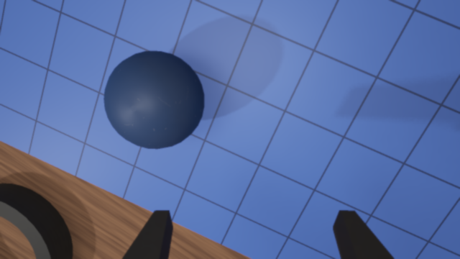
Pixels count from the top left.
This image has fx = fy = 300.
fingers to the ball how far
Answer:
74 millimeters in a straight line.
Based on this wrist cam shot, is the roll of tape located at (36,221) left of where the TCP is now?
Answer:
yes
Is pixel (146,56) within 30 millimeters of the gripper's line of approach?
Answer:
no
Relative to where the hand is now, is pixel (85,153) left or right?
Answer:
left
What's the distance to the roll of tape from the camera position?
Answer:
Close to 223 millimeters.
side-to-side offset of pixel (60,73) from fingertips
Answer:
Looks like 131 millimeters to the left.
